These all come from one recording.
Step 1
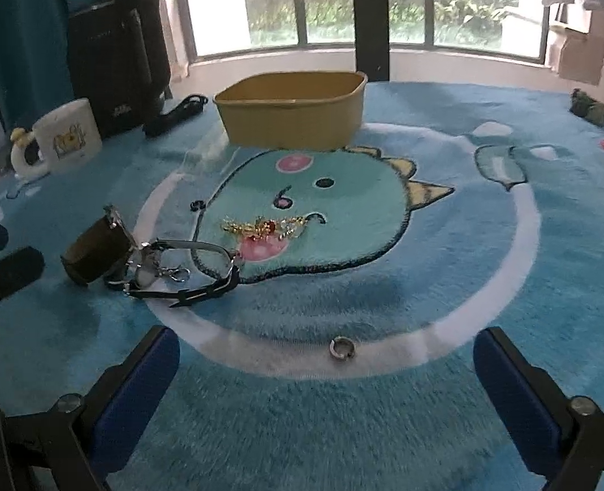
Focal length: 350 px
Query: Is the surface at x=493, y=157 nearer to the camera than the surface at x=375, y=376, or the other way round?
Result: the surface at x=375, y=376
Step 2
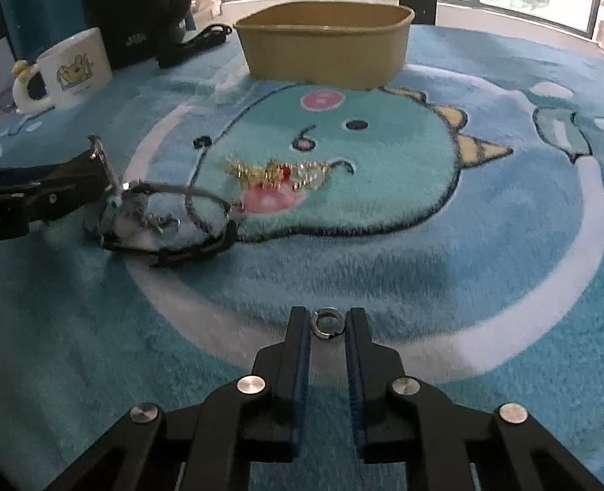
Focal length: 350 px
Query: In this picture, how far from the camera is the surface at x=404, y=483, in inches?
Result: 3.6 in
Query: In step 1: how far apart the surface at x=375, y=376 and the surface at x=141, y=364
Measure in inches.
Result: 4.4 in
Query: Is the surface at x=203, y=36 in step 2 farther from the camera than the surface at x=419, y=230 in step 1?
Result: yes
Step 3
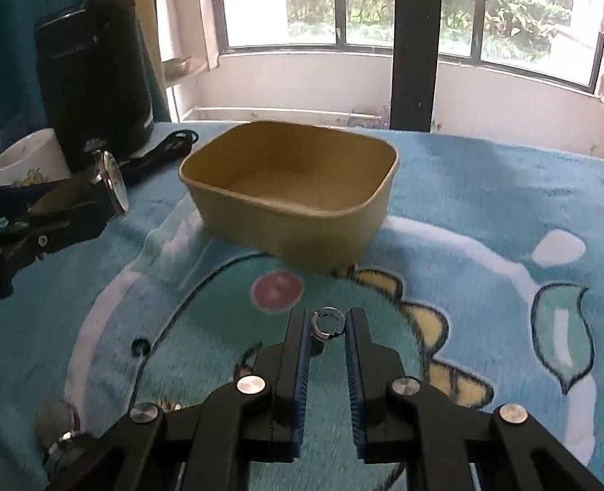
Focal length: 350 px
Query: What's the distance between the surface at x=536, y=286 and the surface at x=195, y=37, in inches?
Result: 82.5 in
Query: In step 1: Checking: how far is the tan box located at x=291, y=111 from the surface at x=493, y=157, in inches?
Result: 7.8 in
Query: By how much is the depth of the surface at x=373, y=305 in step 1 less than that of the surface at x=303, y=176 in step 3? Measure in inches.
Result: 5.1 in
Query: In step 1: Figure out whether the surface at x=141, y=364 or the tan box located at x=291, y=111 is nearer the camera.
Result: the surface at x=141, y=364
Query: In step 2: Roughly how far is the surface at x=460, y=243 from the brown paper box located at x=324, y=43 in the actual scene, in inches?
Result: 7.6 in
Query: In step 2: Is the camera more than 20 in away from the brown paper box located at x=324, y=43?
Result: no
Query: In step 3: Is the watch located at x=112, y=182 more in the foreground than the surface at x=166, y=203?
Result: yes
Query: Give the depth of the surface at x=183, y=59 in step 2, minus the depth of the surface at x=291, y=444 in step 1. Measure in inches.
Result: 9.3 in
